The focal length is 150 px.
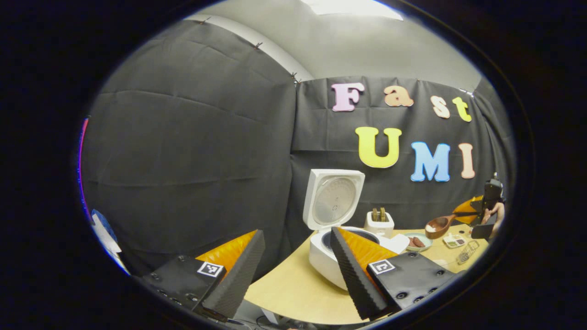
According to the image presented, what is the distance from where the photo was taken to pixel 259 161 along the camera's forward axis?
920 millimetres

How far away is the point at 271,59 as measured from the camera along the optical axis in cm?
95.6

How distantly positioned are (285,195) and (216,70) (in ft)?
3.65

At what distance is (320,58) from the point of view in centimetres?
200.9

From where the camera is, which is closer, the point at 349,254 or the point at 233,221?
the point at 349,254

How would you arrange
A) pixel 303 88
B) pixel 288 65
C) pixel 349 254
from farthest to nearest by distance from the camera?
pixel 288 65
pixel 303 88
pixel 349 254

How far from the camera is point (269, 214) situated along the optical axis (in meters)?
0.99

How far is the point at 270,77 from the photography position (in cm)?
97.5

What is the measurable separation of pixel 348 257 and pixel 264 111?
1043 mm

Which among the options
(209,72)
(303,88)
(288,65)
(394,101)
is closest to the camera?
(209,72)

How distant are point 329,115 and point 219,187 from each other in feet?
3.30

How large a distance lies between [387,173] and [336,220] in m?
0.60

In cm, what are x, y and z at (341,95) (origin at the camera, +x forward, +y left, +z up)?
(107.9, -41.4, 72.3)

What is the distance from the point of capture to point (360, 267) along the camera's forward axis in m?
0.07

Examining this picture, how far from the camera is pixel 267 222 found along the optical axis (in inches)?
38.12

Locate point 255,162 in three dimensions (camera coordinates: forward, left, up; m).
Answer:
(0.890, 0.244, 0.042)

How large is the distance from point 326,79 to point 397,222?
1528mm

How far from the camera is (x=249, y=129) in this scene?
84.1cm

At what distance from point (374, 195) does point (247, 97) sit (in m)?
1.12

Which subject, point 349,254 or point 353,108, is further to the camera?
point 353,108

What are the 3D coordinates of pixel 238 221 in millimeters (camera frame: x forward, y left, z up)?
(763, 328, -354)

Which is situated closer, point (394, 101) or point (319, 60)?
point (394, 101)

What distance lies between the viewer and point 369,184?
0.92 m
